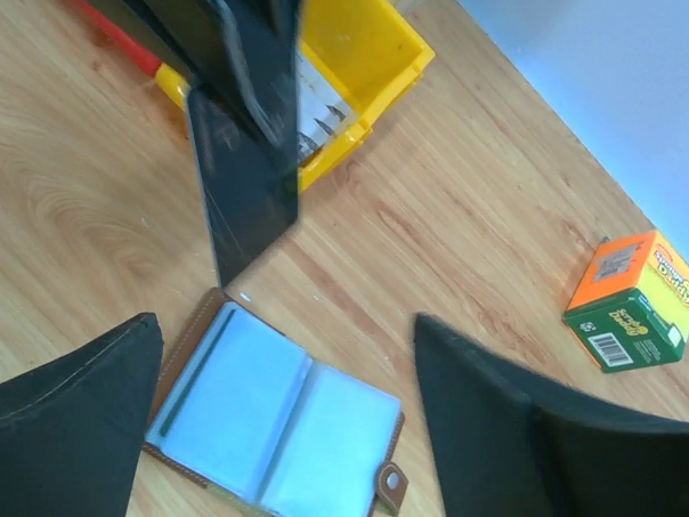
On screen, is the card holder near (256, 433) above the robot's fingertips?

No

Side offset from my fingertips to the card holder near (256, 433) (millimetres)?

Left by 11 mm

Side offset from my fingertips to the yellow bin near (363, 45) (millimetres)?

Right by 68 mm

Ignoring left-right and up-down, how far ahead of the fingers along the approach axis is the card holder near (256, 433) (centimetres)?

About 2.6 cm

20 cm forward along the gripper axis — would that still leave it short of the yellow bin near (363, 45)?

Yes

